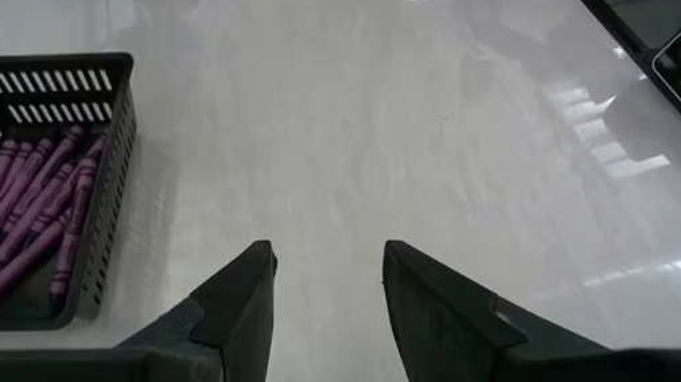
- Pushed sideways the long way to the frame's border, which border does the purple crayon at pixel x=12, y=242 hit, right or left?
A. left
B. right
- B
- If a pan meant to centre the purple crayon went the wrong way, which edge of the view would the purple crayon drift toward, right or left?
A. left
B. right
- A
